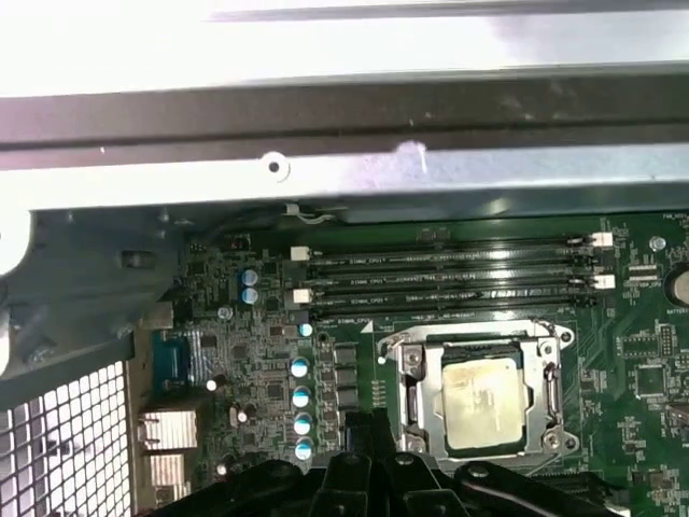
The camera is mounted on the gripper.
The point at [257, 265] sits 21.9 centimeters from the camera.
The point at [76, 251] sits 10.5 centimeters from the camera.
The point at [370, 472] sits 10.2 centimeters from the camera.
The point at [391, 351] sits 21.9 centimeters from the camera.
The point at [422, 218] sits 21.9 centimeters from the camera.
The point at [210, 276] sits 21.8 centimeters from the camera.
